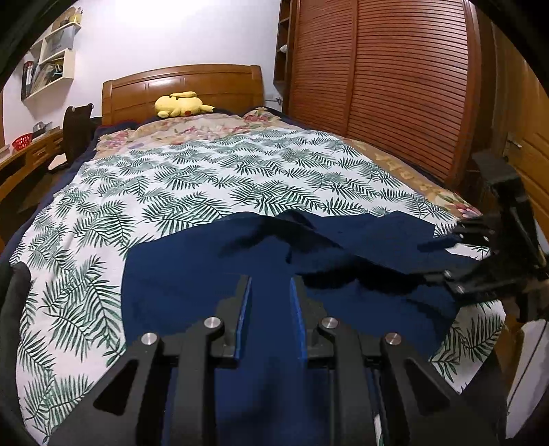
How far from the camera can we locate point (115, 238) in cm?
31.3

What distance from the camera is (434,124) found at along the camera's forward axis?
59.3 centimetres

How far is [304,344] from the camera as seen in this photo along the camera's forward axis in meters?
0.069

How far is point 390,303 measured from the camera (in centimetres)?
21.3

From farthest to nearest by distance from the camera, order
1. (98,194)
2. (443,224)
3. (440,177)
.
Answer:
(440,177), (98,194), (443,224)

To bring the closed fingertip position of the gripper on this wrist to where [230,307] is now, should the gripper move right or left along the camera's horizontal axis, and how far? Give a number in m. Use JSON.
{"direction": "left", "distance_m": 0.019}

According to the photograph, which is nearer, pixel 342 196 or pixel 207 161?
pixel 342 196

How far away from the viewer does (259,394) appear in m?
0.131

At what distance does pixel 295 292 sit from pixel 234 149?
0.767 metres

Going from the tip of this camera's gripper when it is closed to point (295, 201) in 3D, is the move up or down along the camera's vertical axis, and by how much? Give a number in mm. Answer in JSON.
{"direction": "up", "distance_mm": 94}

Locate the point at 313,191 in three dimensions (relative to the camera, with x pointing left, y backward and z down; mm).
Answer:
(-101, -512, -91)

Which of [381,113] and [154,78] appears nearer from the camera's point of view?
[381,113]

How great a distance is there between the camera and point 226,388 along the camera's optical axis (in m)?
0.134

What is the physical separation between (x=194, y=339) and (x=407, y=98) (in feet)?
3.484

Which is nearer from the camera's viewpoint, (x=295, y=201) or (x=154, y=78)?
(x=295, y=201)

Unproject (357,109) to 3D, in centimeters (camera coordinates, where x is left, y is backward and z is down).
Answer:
(-45.7, -94.9, -64.7)

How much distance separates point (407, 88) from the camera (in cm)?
63.8

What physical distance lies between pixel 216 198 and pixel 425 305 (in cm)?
44.0

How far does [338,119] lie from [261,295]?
1211mm

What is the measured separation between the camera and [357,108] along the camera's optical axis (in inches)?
37.18

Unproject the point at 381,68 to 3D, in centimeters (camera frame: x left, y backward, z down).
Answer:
(-52.8, -70.4, -78.2)

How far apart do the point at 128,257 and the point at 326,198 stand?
0.422 m

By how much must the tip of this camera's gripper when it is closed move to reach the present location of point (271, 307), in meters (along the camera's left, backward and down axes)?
(0.001, -0.081, 0.049)

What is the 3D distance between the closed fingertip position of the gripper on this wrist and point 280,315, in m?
0.091

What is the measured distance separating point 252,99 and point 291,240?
1821 millimetres

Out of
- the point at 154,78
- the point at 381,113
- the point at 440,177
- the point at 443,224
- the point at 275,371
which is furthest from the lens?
the point at 154,78

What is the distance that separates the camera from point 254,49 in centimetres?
146.0
